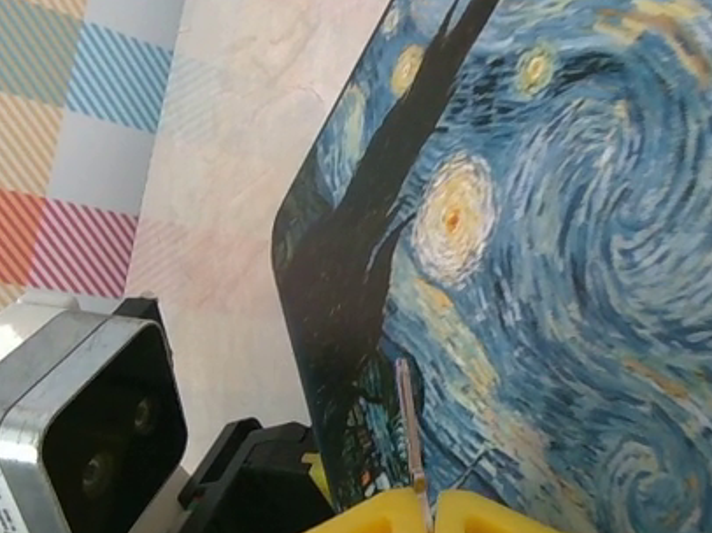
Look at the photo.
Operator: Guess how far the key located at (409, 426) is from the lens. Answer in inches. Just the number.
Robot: 4.7
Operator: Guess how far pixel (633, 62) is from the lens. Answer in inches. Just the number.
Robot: 3.6
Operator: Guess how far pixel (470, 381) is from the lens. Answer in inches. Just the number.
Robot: 4.3
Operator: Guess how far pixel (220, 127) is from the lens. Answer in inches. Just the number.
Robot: 19.8
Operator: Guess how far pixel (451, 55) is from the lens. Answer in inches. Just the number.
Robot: 5.0
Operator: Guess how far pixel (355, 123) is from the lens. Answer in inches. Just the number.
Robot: 6.1
